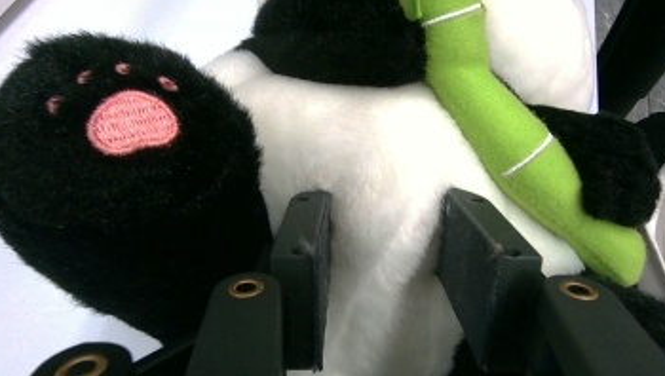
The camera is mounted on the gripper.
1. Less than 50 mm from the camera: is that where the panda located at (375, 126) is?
No
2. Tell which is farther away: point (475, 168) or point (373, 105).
Point (373, 105)
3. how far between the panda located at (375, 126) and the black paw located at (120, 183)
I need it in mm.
Around 67 mm
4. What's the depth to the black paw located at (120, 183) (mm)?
Around 86 mm
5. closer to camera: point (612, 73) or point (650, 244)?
Point (650, 244)
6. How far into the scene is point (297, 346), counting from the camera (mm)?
Around 74 mm
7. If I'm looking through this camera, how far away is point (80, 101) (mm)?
Around 86 mm
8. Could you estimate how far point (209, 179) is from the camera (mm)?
Around 95 mm
